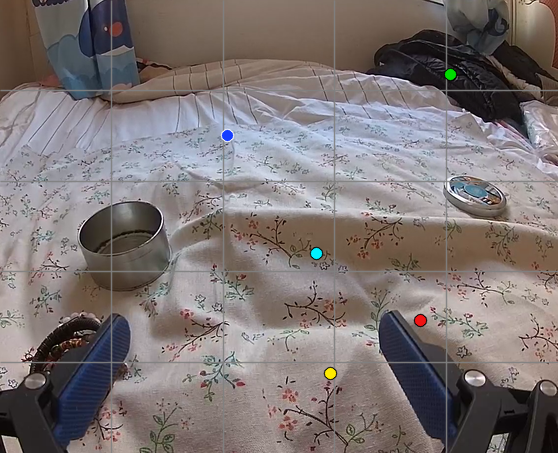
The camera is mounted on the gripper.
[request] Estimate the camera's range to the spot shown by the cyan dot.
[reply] 0.301 m
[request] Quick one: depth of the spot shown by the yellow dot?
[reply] 0.183 m
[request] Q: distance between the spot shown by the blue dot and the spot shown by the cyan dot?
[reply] 0.358 m
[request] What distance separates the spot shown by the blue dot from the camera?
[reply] 0.564 m
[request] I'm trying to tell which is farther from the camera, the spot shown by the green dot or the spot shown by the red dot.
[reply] The spot shown by the green dot
